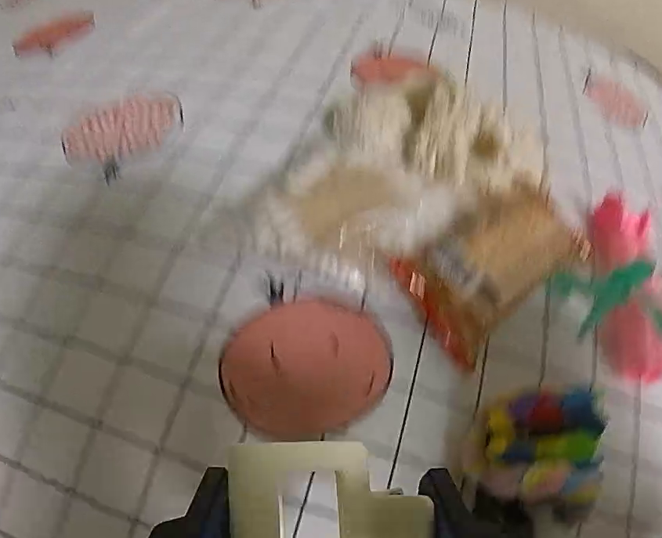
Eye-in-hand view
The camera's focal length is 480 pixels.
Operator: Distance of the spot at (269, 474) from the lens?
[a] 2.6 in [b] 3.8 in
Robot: b
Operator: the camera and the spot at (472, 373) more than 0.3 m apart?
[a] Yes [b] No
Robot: b
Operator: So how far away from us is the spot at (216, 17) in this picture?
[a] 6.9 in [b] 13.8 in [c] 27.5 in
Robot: b
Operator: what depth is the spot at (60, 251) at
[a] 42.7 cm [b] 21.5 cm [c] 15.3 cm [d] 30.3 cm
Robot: b
